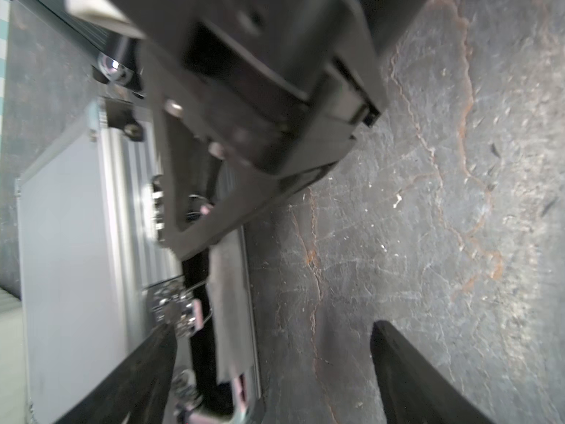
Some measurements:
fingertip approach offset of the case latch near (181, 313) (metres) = 0.026
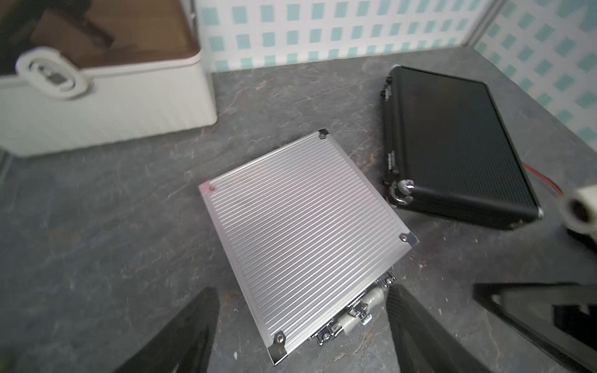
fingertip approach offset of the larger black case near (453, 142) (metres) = 0.268
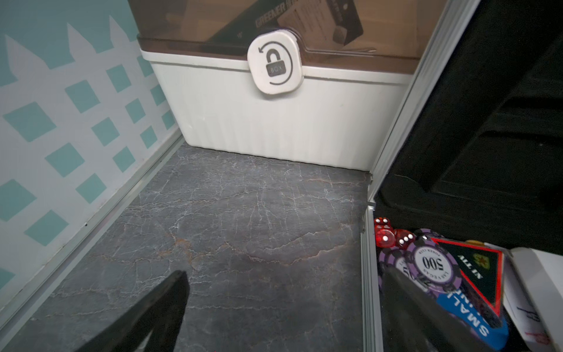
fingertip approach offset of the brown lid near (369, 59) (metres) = 0.133
